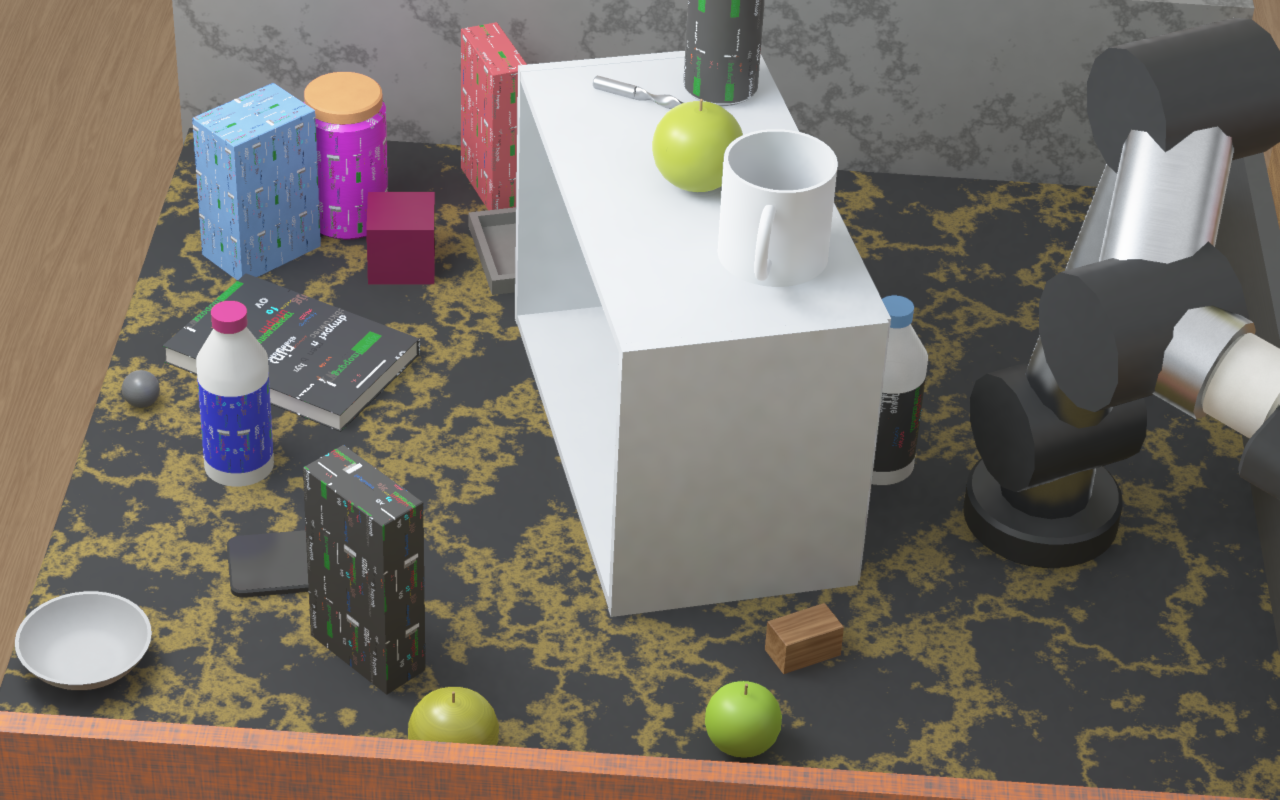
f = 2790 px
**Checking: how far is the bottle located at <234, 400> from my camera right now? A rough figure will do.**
about 2.4 m

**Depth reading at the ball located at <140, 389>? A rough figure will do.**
about 2.5 m

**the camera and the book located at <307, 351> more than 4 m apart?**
no

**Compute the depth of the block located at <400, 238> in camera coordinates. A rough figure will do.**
about 2.7 m

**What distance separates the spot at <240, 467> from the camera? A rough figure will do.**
about 2.4 m

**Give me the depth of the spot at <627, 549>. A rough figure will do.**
about 2.3 m

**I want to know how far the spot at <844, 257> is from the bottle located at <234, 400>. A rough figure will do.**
about 0.5 m

